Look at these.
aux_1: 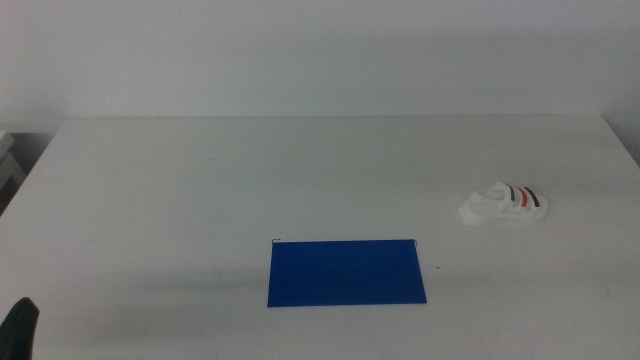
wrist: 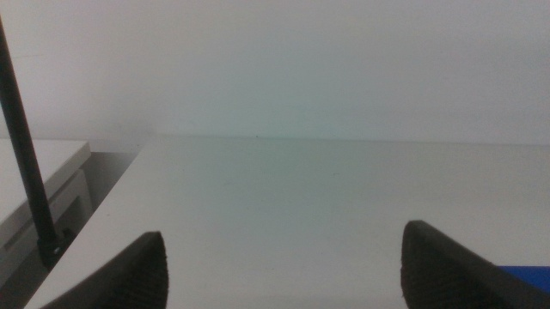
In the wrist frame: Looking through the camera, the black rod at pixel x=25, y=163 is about 439 millimeters away.
